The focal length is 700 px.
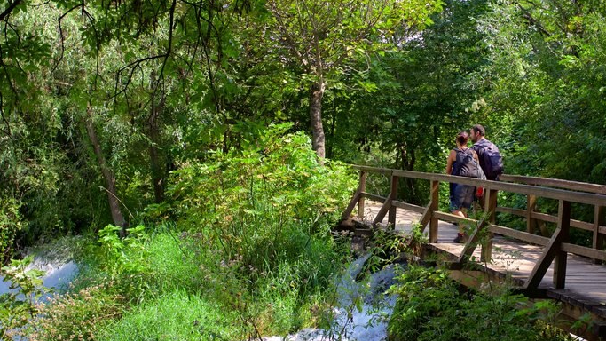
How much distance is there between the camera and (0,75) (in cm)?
482

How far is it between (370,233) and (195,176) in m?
3.09

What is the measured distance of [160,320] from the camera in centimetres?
808

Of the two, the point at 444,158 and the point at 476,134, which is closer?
the point at 476,134

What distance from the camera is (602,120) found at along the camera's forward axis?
10.2 metres

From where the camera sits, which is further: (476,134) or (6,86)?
(476,134)

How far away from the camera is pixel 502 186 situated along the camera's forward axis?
7233 millimetres

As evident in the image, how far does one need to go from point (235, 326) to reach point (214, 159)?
218 inches

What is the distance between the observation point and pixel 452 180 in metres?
8.29

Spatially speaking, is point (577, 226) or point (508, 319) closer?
point (508, 319)

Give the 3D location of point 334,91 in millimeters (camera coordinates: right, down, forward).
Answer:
(802, -2021, 17830)

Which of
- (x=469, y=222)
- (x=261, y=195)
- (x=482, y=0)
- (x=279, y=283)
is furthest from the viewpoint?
(x=482, y=0)

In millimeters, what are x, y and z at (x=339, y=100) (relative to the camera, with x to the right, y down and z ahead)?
(1014, -1935, 19243)

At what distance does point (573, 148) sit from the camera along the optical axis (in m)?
11.0

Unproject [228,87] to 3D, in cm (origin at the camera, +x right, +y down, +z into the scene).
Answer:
(-52, -59, 495)

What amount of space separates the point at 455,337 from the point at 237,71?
9932 millimetres

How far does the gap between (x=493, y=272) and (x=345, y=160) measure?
1376 cm

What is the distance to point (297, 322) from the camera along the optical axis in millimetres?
8581

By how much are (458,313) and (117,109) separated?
10.9ft

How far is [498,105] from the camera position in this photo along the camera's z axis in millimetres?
18095

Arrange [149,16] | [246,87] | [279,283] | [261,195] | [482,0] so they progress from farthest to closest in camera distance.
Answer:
[482,0]
[246,87]
[261,195]
[279,283]
[149,16]

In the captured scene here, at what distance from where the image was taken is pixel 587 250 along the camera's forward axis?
5.95 meters

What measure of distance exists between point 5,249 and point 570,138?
12.4 m
